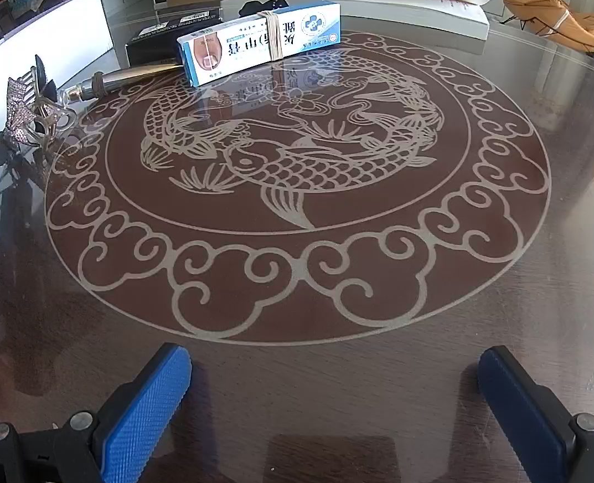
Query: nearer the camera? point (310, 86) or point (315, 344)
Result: Point (315, 344)
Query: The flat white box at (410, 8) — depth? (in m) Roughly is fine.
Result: Roughly 0.32 metres
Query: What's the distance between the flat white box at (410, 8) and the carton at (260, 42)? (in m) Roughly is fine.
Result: Roughly 0.21 metres
